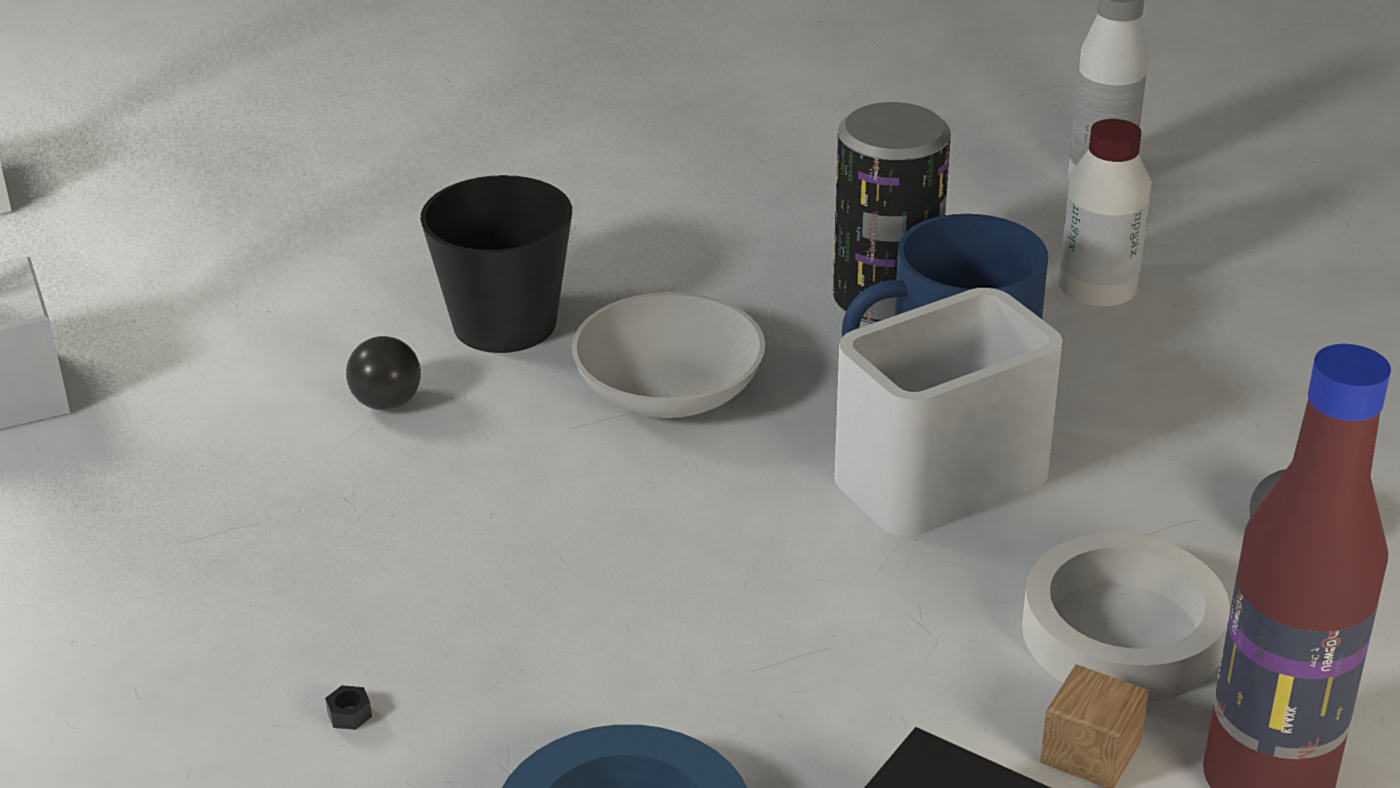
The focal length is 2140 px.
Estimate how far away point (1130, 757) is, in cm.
99.6
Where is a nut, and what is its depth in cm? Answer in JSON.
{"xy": [348, 700], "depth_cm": 103.1}
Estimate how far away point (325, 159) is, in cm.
147.4
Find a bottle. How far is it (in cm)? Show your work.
Pixel: (1305, 593)
Endpoints: (1240, 558), (1382, 584)
Apparent size = √((1382 - 1240)² + (584 - 558)²) = 144 px
Physical size ≈ 5.8 cm
Depth = focal length × physical size / apparent size = 2140 × 5.8 / 144 = 86.2 cm
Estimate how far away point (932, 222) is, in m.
1.243
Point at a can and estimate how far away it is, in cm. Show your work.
Pixel: (884, 193)
Endpoints: (835, 205), (945, 209)
Apparent size = √((945 - 835)² + (209 - 205)²) = 110 px
Physical size ≈ 6.5 cm
Depth = focal length × physical size / apparent size = 2140 × 6.5 / 110 = 126.5 cm
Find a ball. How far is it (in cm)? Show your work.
Pixel: (383, 373)
Endpoints: (346, 373), (420, 373)
Apparent size = 420 - 346 = 74 px
Physical size ≈ 4.2 cm
Depth = focal length × physical size / apparent size = 2140 × 4.2 / 74 = 121.5 cm
